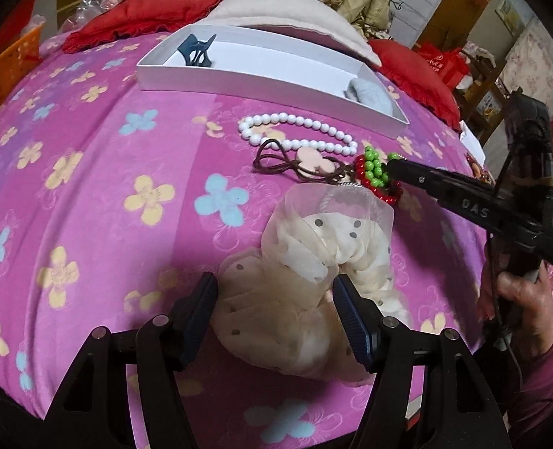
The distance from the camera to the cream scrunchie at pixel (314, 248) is 11.1 cm.
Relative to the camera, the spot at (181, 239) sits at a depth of 13.1 cm.
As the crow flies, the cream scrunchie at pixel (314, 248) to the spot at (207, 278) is 5.5 cm.
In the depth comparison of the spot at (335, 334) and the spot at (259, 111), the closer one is the spot at (335, 334).
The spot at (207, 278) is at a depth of 10.5 cm.
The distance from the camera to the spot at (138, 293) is 10.8 cm.
